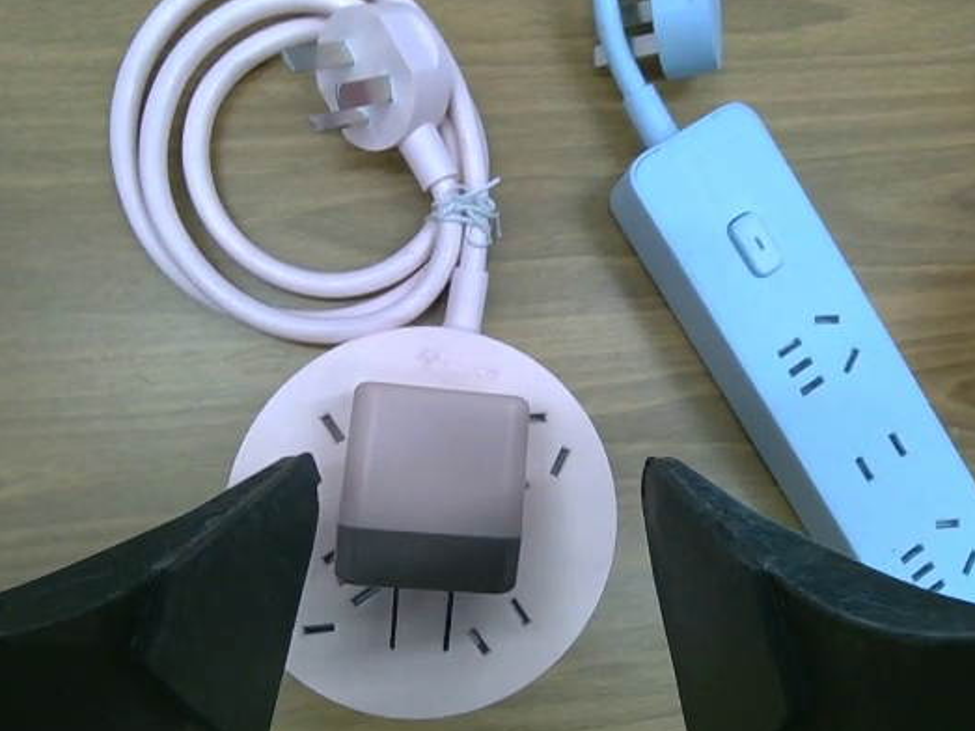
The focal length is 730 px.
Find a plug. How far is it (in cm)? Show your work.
Pixel: (381, 60)
Edges: (346, 5), (423, 187)
Size in pixels = √((423 - 346)² + (187 - 5)²) = 198 px
True size ≈ 4.9 cm
Distance from the camera = focal length · true size / size in pixels = 730 · 4.9 / 198 = 18.1 cm
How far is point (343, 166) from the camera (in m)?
0.21
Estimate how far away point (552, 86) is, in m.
0.22
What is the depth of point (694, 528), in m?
0.11
